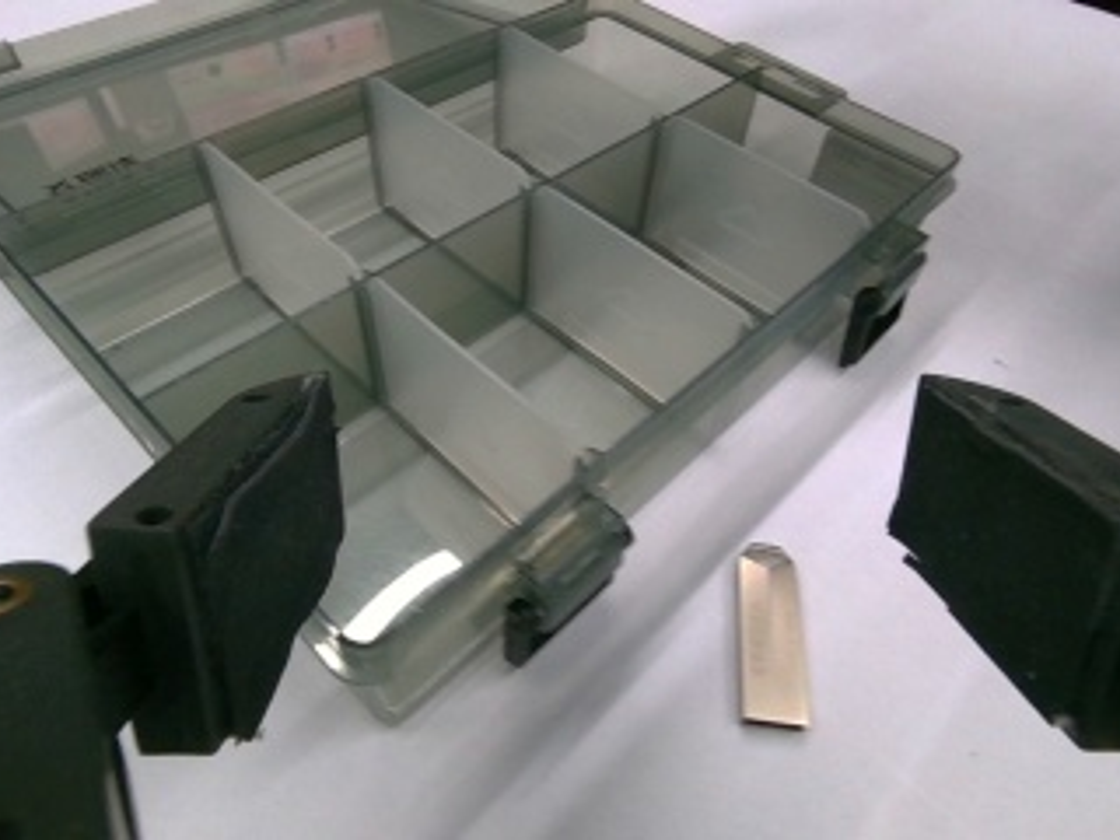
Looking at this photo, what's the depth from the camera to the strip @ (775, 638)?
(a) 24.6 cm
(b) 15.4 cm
b
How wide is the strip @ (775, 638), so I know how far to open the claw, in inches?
0.6 in
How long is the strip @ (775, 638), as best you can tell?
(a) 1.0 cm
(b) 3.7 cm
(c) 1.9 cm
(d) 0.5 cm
b
